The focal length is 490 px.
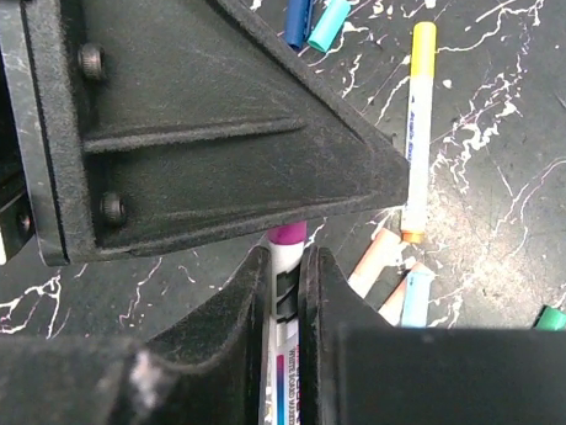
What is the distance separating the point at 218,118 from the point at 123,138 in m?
0.022

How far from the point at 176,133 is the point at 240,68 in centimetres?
2.1

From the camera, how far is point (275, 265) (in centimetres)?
13.5

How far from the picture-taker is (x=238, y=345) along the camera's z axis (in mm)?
74

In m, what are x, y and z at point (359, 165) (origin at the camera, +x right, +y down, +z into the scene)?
(0.020, -0.012, 0.122)

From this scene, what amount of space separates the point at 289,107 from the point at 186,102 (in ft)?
0.077

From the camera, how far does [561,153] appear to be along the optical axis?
25.5cm

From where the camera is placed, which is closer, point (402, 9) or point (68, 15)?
point (68, 15)

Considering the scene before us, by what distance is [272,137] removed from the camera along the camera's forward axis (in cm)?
11.4

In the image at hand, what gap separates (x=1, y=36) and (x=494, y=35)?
254 millimetres

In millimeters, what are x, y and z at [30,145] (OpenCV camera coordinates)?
(-46, -12, 91)

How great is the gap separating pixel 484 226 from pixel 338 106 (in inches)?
7.08

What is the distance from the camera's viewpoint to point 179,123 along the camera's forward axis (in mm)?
107

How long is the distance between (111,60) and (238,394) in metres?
0.073

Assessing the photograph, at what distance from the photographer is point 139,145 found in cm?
9.9

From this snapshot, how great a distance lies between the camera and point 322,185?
12.1 centimetres

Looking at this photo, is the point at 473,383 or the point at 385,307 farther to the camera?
the point at 385,307

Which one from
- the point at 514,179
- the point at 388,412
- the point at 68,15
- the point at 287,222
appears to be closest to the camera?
the point at 388,412

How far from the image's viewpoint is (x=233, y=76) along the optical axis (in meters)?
0.108

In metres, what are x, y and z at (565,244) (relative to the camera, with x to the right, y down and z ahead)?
(0.154, 0.018, 0.254)

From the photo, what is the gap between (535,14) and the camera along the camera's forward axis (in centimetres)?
25.9

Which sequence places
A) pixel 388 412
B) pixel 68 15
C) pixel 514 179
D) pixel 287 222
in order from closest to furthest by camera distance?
pixel 388 412 → pixel 68 15 → pixel 287 222 → pixel 514 179

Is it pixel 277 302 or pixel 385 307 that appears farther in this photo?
pixel 385 307
